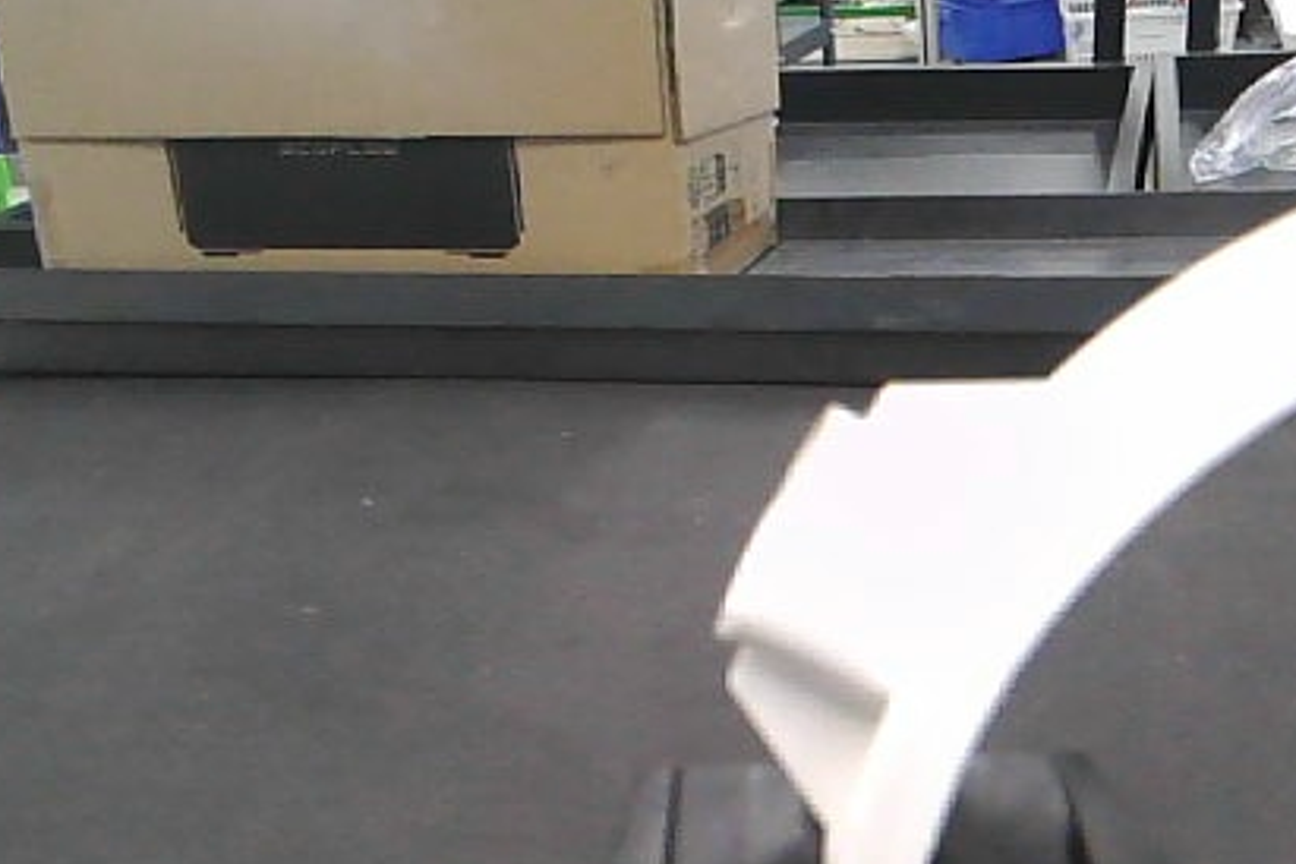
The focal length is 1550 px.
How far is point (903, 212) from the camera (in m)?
1.22
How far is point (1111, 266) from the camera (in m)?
1.15
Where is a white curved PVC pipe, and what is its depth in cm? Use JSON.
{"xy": [931, 534], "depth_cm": 10.1}
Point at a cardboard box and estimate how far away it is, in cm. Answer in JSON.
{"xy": [509, 93], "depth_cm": 98.6}
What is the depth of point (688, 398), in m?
1.00
